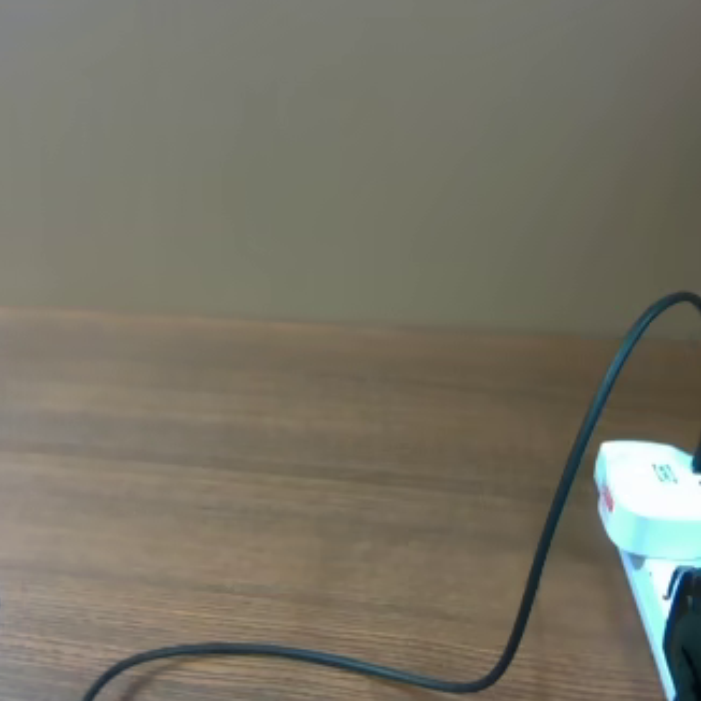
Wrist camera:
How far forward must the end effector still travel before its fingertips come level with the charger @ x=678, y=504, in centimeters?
roughly 19.8 cm
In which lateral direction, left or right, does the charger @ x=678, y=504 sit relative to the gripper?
right
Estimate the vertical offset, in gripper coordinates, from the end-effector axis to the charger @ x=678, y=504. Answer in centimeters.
down: 13.4 cm
